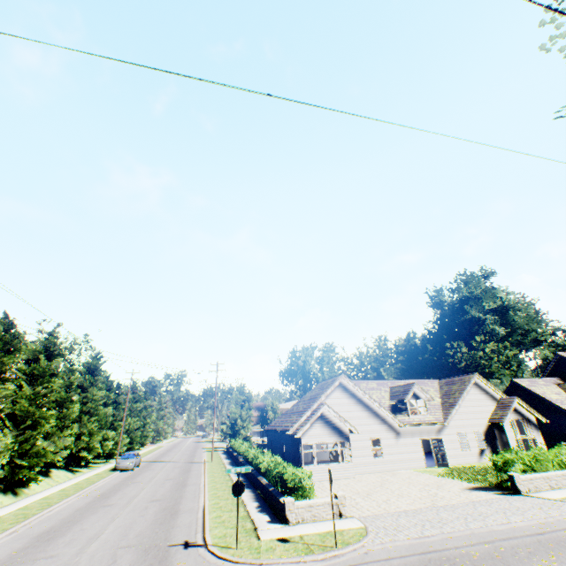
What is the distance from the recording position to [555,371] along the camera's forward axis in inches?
1617

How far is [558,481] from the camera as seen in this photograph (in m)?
16.2

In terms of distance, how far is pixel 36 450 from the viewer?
71.4 feet

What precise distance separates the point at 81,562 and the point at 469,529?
1440 cm

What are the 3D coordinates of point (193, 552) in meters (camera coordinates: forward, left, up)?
(10.25, 3.25, -9.75)

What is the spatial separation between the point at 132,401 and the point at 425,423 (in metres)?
48.2

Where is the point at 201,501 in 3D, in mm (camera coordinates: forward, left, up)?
(17047, 4928, -13185)

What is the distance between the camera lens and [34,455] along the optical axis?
20.7 m

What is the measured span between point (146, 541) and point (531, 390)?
42.7 meters

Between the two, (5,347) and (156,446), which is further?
(156,446)

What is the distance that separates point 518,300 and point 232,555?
82378 mm

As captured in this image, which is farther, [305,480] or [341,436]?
[341,436]

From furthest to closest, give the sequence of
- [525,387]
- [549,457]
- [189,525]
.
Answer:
[525,387], [549,457], [189,525]

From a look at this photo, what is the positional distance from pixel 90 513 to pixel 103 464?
1062 inches

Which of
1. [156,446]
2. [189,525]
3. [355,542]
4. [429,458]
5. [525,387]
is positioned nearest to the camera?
[355,542]

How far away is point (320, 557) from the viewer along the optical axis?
9.37m

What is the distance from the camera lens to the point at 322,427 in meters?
22.8

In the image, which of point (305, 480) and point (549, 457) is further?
point (549, 457)

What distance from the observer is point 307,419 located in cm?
2270

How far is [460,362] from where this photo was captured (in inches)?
2430

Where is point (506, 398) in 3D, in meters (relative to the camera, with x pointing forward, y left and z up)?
(28.53, -22.51, -11.64)

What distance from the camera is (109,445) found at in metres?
35.0

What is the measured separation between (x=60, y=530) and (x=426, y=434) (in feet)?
87.8
